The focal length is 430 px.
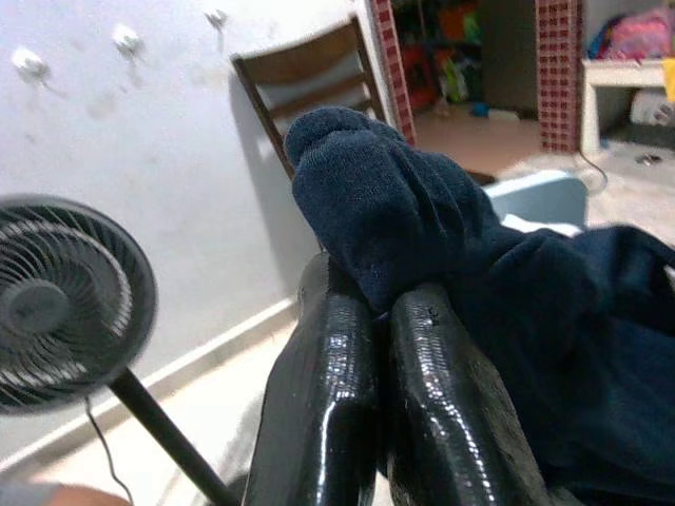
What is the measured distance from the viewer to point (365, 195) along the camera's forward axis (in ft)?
0.25

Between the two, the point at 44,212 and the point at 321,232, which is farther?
the point at 44,212

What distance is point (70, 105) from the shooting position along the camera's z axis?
1.04 metres

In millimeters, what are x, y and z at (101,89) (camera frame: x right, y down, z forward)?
(-592, -406, 1064)

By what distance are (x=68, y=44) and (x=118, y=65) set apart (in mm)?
108

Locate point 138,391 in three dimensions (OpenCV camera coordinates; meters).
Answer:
(-0.344, 0.242, 0.733)

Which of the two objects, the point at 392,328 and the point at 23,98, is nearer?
the point at 392,328

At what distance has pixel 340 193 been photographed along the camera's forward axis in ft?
0.26

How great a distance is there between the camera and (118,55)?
1058 mm

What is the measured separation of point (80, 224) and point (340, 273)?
58.6 cm

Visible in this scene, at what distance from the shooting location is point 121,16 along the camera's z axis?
103.6 cm

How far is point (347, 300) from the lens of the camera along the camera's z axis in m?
0.07

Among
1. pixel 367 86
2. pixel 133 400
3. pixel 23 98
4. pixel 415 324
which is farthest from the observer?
pixel 367 86

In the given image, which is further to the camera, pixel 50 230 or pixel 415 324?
pixel 50 230

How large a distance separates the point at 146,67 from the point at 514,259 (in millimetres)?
1223

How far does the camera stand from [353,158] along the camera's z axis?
7.9 cm

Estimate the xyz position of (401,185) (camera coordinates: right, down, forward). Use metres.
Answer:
(0.012, -0.012, 0.079)

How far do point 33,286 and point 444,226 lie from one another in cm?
59.8

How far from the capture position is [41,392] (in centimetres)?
55.1

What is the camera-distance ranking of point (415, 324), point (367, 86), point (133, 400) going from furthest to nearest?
point (367, 86) > point (133, 400) > point (415, 324)

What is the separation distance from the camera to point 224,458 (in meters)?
1.16

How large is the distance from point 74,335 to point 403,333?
2.053 feet

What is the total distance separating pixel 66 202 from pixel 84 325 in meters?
0.17
